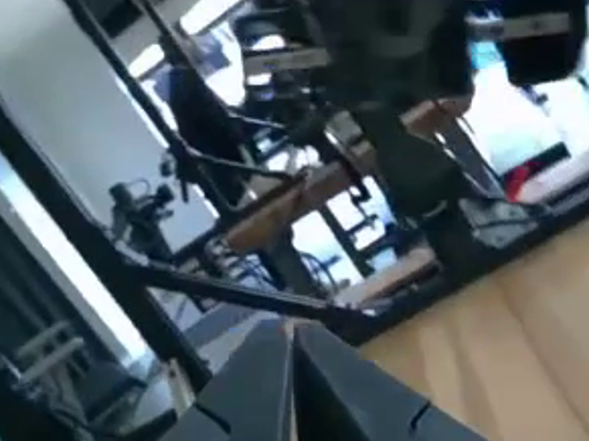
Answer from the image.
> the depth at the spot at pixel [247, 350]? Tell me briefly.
The z-distance from the camera to the spot at pixel [247, 350] is 9.0 cm.
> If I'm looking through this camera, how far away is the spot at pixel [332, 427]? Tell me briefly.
The spot at pixel [332, 427] lies at roughly 8.1 cm from the camera.
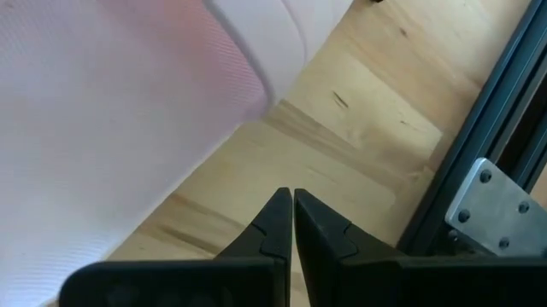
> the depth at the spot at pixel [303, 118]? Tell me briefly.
The z-distance from the camera to the spot at pixel [303, 118] is 16.2 cm.
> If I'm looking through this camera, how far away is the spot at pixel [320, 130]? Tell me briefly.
The spot at pixel [320, 130] lies at roughly 16.7 cm from the camera.
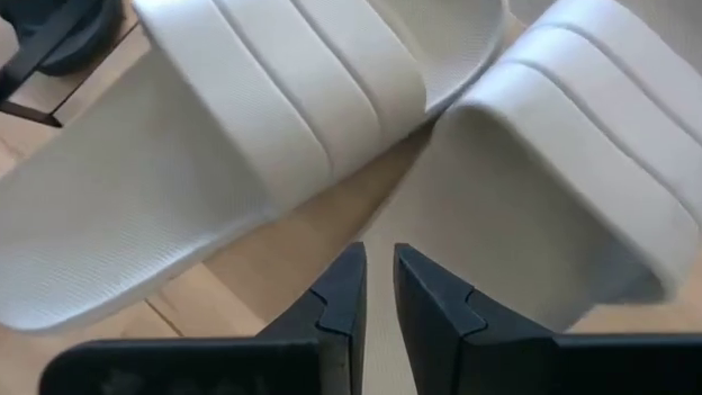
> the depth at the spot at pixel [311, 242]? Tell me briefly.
The z-distance from the camera to the spot at pixel [311, 242] is 32.7 cm.
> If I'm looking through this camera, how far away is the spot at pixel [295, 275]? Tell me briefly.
The spot at pixel [295, 275] lies at roughly 32.5 cm from the camera.
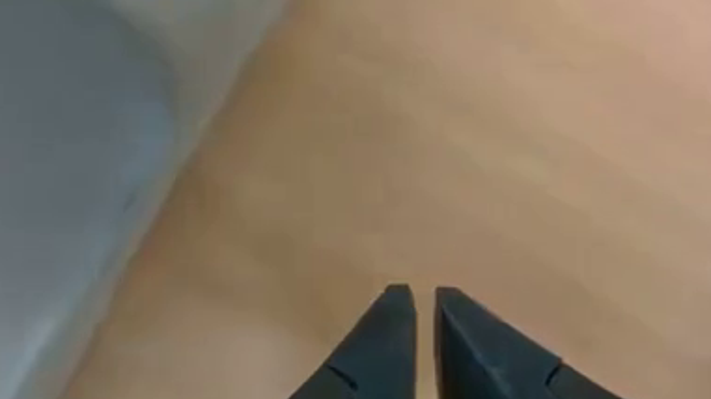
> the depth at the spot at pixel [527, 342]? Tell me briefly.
The z-distance from the camera to the spot at pixel [527, 342] is 8.1 cm.
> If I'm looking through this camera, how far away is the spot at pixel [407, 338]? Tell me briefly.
The spot at pixel [407, 338] lies at roughly 8.2 cm from the camera.
